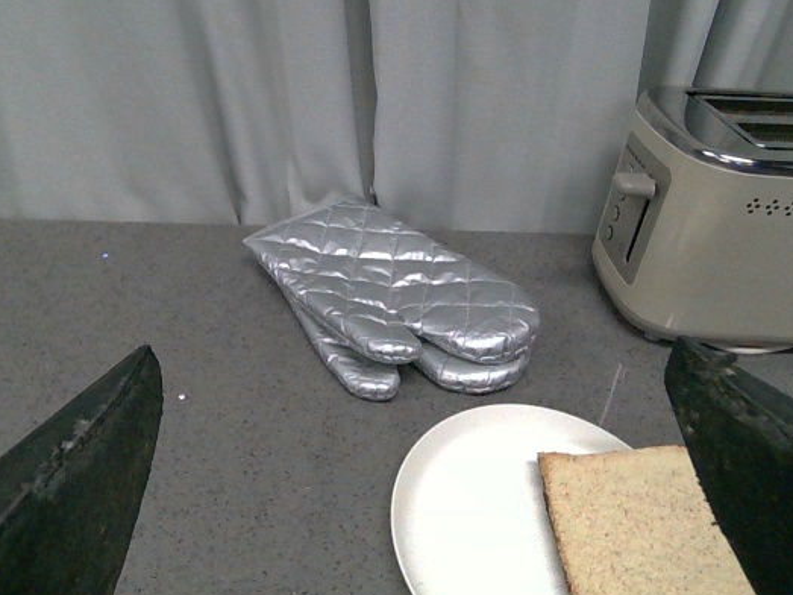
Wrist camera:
the bread at [637, 528] L-R distance from jaws ... right: 165 millimeters
wrist cam up-down from the gripper's centerline to the bread at [637, 528] ... down: 263 millimeters
the bread at [637, 528] along-axis offset from fingertips ... 152 millimeters
